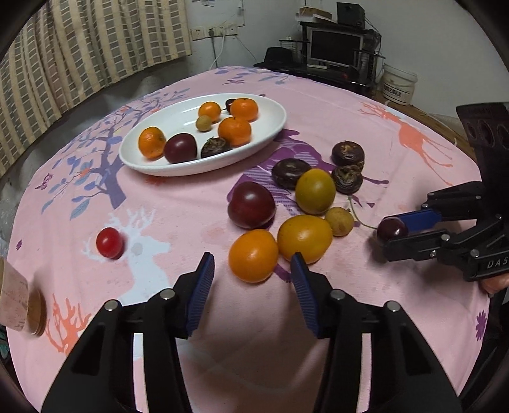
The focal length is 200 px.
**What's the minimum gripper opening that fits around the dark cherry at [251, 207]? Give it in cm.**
That'd be about 3.7 cm.

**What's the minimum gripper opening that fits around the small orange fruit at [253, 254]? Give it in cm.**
That'd be about 3.4 cm.

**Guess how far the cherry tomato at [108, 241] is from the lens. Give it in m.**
Maybe 0.148 m.

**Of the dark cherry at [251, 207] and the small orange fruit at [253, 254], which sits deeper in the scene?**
I'd go with the dark cherry.

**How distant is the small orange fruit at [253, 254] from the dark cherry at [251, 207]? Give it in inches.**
I get 1.6 in.

